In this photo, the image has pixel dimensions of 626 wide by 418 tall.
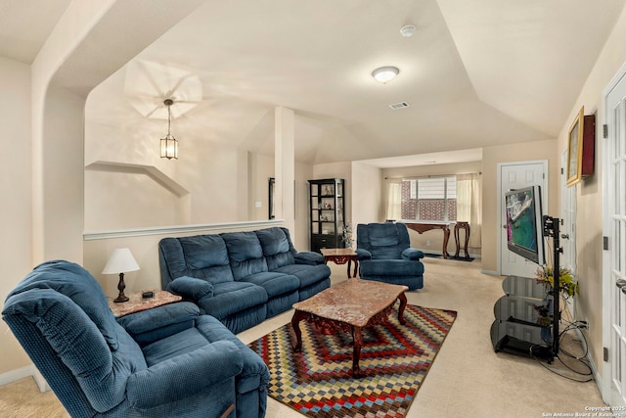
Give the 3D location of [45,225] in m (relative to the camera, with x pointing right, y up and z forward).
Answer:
(-1.87, -0.12, 2.05)

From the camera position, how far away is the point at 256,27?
2430 mm

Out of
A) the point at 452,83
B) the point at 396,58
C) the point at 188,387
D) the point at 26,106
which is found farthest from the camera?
the point at 452,83

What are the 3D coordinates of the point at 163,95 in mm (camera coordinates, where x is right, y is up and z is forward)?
(-1889, 1437, 3721)

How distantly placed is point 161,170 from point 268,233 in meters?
2.13

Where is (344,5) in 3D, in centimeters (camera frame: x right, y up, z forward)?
(24, 151, 218)

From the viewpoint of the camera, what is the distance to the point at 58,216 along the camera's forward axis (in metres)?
2.11

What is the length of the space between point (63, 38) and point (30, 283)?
59.1 inches

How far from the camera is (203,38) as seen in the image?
258 centimetres

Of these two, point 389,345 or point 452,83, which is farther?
point 452,83

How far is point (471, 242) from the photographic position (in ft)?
22.8

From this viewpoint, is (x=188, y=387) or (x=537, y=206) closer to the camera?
(x=188, y=387)

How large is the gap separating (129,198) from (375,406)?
4.53 meters

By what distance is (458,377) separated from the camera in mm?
2121

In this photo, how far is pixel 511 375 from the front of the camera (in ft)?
7.05

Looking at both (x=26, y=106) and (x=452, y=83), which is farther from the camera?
(x=452, y=83)

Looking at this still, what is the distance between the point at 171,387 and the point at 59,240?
1595mm

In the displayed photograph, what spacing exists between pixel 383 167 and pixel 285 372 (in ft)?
21.7

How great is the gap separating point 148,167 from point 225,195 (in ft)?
4.22

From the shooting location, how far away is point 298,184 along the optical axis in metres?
6.82

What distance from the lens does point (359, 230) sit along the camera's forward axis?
16.0 ft

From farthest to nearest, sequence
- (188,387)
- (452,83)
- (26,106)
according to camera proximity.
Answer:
1. (452,83)
2. (26,106)
3. (188,387)

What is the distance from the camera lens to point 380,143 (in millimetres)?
5906
